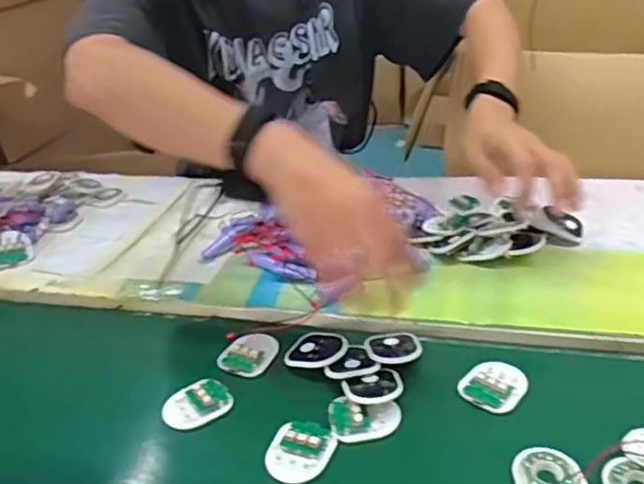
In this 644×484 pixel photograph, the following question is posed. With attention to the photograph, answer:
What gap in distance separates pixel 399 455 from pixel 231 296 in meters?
0.306

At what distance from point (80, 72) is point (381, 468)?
0.481 meters

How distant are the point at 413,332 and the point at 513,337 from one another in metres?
0.094

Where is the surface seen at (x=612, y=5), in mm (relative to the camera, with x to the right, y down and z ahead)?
(729, -594, 1552)

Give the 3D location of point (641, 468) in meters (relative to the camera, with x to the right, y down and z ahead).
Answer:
(0.232, 0.164, 0.447)

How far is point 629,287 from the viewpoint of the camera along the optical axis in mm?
618

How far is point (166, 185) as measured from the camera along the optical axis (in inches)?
38.15

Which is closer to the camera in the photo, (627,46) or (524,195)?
(524,195)

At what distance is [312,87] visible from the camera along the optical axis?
974 millimetres

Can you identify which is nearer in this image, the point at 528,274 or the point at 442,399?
the point at 442,399

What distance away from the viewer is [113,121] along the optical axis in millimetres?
706

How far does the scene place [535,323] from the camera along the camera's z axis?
0.600 m

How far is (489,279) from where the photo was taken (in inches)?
25.94

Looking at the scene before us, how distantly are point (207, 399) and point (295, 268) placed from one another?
18.6 cm

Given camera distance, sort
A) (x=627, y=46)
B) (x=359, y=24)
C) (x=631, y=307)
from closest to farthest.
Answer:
(x=631, y=307), (x=359, y=24), (x=627, y=46)

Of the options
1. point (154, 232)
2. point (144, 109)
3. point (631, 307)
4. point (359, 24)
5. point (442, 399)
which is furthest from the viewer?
point (359, 24)

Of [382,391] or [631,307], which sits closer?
[382,391]

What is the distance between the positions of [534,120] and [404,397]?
2.333ft

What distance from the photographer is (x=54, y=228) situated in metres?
0.854

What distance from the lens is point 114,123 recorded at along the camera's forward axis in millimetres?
710

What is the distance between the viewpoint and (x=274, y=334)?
62.3cm

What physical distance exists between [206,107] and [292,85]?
182mm

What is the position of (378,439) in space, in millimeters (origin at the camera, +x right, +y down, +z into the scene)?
(46, 161, 503)
